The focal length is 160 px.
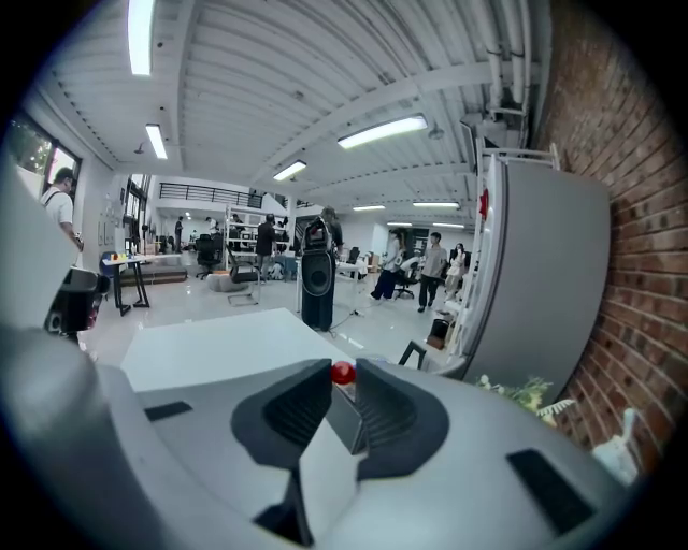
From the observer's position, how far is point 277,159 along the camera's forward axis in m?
2.771

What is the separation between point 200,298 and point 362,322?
2887 mm

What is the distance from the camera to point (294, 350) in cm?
46.0

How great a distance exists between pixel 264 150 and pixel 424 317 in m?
4.546

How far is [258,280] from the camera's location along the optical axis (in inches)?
97.34

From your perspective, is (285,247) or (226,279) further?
(285,247)

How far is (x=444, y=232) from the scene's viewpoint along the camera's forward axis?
4377 millimetres

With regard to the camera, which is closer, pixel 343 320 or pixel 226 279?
pixel 343 320

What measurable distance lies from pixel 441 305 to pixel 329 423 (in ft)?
12.788

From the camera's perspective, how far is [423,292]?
3.089 meters

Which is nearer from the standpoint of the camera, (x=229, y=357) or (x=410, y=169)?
(x=229, y=357)

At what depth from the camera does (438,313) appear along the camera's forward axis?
261.7 centimetres

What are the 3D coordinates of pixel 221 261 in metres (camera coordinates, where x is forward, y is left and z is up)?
(3.886, 3.421, 0.440)

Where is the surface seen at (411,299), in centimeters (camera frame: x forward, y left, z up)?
(370.5, -158.7, -52.4)

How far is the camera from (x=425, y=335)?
2.100 meters

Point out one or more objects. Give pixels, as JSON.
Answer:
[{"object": "red pen", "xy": [342, 373]}]

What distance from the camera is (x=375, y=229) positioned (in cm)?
469.1

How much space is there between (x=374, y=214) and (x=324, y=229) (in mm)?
3523
